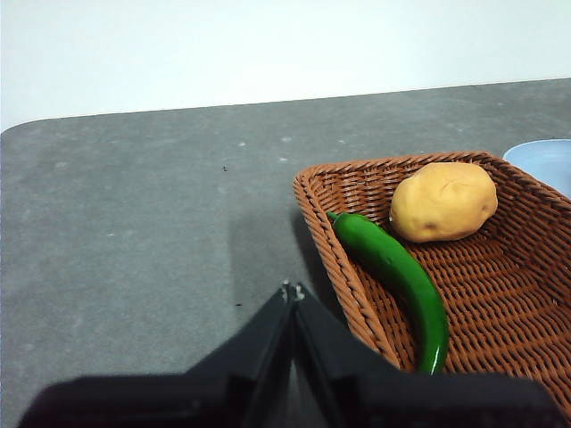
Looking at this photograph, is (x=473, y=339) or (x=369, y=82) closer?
(x=473, y=339)

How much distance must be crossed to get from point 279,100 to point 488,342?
1.969ft

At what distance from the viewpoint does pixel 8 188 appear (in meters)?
0.470

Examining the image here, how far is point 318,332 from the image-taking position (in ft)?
0.314

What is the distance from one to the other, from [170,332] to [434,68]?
0.716 m

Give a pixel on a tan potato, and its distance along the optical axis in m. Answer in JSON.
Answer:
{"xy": [444, 201], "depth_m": 0.307}

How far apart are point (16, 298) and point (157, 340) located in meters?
0.128

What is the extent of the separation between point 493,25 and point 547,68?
6.78 inches

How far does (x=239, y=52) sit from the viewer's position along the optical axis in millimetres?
696

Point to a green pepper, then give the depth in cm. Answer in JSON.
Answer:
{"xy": [398, 277], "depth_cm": 27.2}

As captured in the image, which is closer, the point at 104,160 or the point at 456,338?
the point at 456,338

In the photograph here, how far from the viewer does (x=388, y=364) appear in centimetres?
8.3

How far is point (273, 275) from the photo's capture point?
330 millimetres

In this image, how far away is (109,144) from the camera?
1.922ft

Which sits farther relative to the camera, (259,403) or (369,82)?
(369,82)

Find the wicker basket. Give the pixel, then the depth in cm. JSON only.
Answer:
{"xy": [357, 294], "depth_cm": 21.6}

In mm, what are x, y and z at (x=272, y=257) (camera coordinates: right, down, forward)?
(-17, 37, 351)

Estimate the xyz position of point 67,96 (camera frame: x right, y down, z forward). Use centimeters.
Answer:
(-37.4, -19.7, 67.8)

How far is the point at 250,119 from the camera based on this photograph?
2.212ft

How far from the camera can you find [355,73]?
758 millimetres
